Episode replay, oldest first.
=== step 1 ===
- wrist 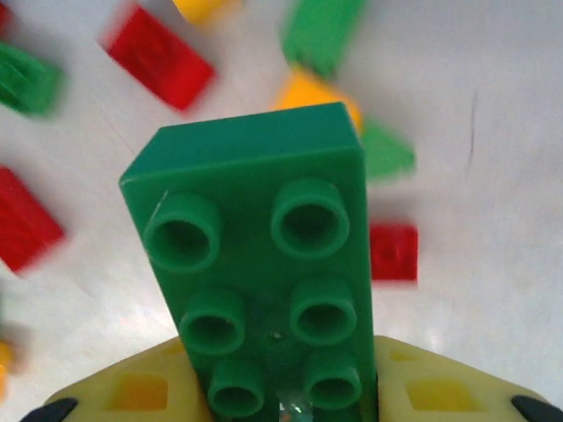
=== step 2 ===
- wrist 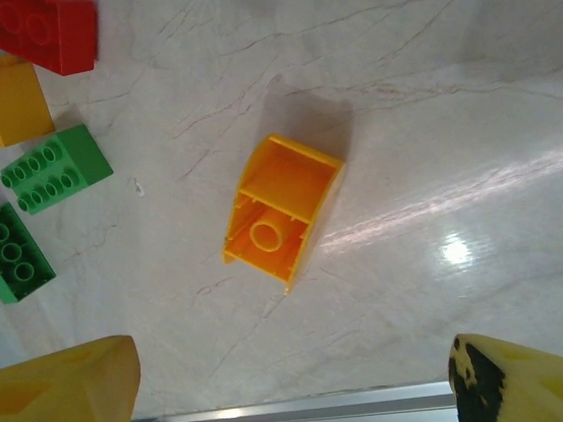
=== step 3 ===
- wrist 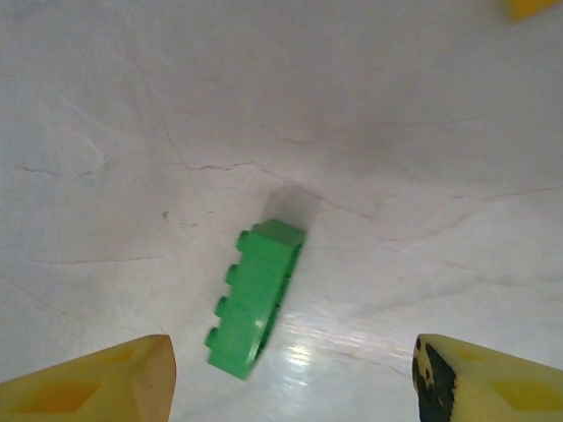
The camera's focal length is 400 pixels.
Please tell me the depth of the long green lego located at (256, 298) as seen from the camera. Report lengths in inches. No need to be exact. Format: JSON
{"answer_in": 6}
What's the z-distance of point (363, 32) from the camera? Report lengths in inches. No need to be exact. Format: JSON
{"answer_in": 7}
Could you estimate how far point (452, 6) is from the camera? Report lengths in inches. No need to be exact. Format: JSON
{"answer_in": 6}
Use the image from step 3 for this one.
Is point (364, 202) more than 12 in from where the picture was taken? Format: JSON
{"answer": false}
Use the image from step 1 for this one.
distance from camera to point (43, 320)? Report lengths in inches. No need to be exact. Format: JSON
{"answer_in": 11}
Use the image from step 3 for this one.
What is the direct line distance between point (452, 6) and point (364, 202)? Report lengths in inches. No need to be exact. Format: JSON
{"answer_in": 3}
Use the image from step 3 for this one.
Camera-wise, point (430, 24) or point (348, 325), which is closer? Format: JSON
{"answer": "point (430, 24)"}
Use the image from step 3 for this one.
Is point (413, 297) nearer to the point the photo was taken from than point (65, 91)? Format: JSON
{"answer": true}
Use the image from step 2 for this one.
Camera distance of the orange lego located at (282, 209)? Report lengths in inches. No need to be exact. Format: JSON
{"answer_in": 6}
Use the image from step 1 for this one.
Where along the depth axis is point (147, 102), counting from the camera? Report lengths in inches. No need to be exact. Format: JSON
{"answer_in": 9}
